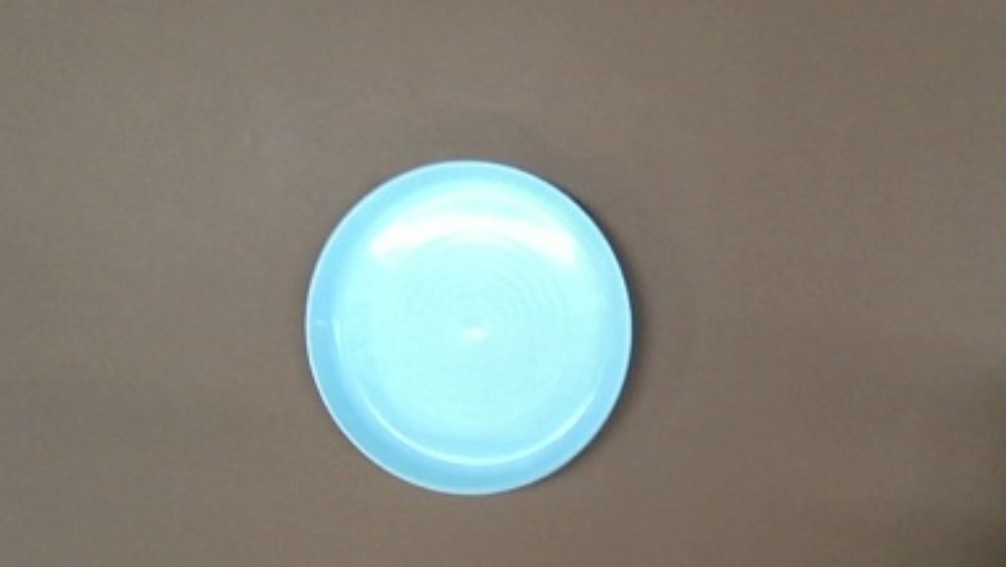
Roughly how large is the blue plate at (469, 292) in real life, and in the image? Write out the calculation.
True size ≈ 18.6 cm
Edges: (469, 162), (469, 492)
Size in pixels = 492 - 162 = 330 px
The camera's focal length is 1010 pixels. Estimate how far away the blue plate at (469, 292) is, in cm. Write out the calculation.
Depth = focal length * true size / size in pixels = 1010 * 18.6 / 330 = 56.9 cm
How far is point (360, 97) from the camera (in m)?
0.577
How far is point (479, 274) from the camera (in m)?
0.571
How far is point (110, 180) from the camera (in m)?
0.593
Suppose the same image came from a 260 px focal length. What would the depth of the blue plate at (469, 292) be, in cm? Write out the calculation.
Depth = focal length * true size / size in pixels = 260 * 18.6 / 330 = 14.7 cm
